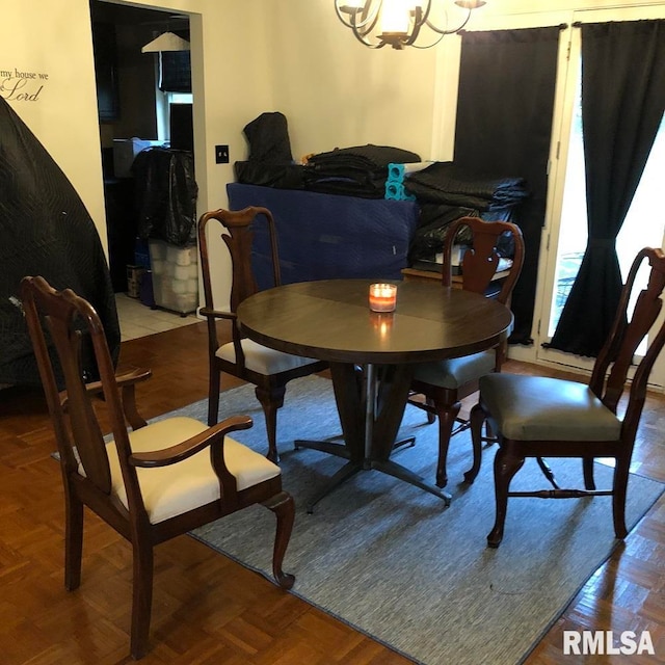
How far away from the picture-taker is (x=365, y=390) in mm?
2570

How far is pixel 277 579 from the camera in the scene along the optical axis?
2039 millimetres

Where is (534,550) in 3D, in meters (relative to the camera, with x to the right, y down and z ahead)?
(0.67, 0.73, 2.25)

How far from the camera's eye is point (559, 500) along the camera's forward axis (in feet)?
8.41

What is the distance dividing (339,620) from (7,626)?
0.93 m

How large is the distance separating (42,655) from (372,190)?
2884 millimetres

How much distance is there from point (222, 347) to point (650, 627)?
72.5 inches

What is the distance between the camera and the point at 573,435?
2.16 m

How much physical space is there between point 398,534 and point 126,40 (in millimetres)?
5362

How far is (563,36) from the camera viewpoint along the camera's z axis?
138 inches

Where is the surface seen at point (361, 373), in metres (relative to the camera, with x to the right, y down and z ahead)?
(0.12, 0.17, 2.74)

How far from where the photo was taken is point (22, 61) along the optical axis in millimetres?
3533

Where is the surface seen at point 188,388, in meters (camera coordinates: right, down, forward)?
(-0.77, 0.30, 3.64)

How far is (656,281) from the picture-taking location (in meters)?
2.14

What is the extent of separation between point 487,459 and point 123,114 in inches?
192

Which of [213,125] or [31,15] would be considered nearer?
[31,15]

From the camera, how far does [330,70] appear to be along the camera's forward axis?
4.46 metres

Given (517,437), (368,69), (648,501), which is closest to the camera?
(517,437)

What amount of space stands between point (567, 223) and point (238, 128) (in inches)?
91.8

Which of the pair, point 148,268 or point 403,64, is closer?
point 403,64

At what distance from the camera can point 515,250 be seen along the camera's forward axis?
112 inches

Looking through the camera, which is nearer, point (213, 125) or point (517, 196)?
point (517, 196)

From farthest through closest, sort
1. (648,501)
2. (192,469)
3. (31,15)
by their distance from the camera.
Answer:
(31,15) → (648,501) → (192,469)
